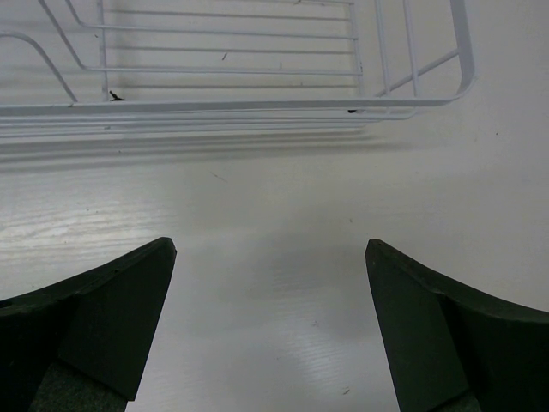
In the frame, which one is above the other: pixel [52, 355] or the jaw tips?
The jaw tips.

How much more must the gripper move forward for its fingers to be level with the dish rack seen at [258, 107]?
60 millimeters.

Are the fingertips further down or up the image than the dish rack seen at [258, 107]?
Down.

